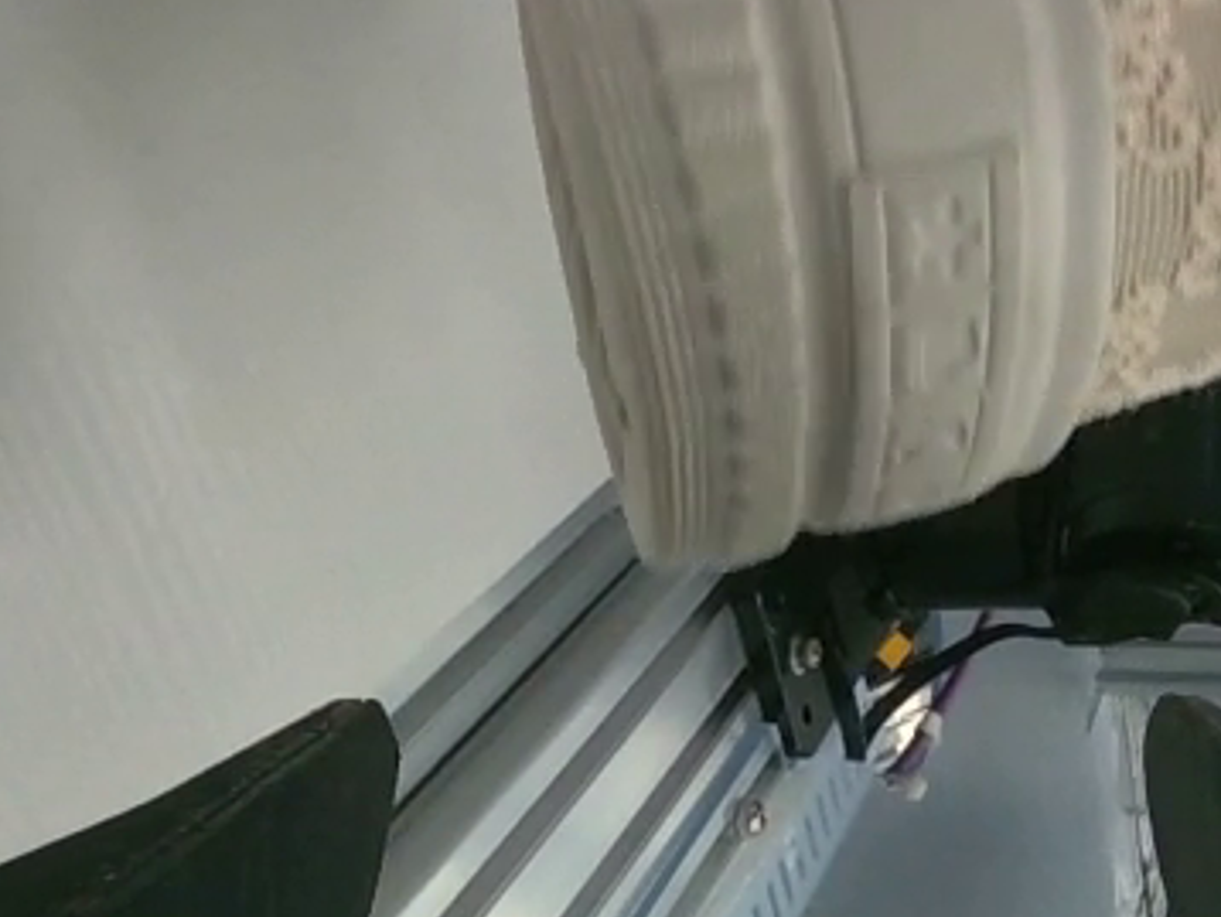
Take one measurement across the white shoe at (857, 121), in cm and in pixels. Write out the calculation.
Real span ≈ 4.5 cm
Endpoints: (547, 162), (1109, 88)
Span in pixels = √((1109 - 547)² + (162 - 88)²) = 567 px
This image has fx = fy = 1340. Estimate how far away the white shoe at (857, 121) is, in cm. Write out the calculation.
Depth = focal length × real span / span in pixels = 1340 × 4.5 / 567 = 10.6 cm
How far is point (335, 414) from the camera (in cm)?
25.0
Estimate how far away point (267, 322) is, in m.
0.23
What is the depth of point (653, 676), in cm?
35.5
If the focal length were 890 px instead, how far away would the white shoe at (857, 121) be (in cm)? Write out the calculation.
Depth = focal length × real span / span in pixels = 890 × 4.5 / 567 = 7.1 cm
